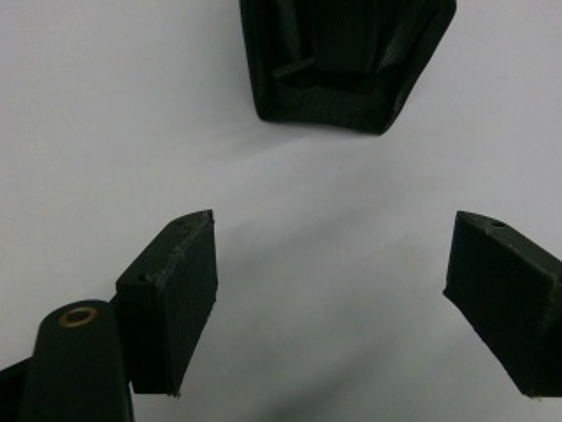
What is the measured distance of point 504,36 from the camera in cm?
20.1

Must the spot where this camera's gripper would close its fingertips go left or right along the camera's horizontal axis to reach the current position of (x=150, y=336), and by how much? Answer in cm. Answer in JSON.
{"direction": "left", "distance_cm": 3.9}

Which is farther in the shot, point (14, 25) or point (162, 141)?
point (14, 25)

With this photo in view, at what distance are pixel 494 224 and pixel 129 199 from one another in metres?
0.129

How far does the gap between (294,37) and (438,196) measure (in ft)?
0.273

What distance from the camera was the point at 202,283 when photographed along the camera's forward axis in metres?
0.088

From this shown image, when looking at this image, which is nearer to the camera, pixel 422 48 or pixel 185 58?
pixel 422 48

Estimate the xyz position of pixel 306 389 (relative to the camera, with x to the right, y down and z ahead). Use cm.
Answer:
(0.8, 5.6, 11.9)

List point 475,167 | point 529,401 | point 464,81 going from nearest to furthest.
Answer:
point 529,401
point 475,167
point 464,81

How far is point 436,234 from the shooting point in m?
0.144

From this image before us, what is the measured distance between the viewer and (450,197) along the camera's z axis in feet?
0.499

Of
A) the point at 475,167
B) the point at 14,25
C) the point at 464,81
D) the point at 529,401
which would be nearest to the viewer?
the point at 529,401

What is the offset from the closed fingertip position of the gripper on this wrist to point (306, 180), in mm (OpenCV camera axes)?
(-5, -20, 44)

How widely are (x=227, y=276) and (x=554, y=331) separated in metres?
0.099

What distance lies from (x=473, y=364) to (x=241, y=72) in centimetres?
15.8

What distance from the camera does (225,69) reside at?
18.9 centimetres

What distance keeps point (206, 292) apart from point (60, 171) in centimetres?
10.7

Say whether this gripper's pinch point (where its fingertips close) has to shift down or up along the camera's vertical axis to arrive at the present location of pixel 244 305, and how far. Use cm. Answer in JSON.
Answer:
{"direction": "down", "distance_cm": 2.5}

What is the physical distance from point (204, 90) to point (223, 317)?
0.353ft

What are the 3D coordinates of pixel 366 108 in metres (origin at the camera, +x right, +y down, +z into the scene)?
(0.035, -0.042, 0.154)

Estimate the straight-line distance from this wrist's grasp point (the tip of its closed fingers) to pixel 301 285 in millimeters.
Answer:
30

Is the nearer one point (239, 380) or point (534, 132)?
point (239, 380)

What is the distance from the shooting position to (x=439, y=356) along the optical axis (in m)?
0.123

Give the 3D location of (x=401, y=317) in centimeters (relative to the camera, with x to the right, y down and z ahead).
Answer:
(4.1, 3.7, 12.9)

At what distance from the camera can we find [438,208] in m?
0.150

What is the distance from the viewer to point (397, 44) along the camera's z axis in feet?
0.416

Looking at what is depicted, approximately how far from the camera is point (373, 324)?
12.8 cm
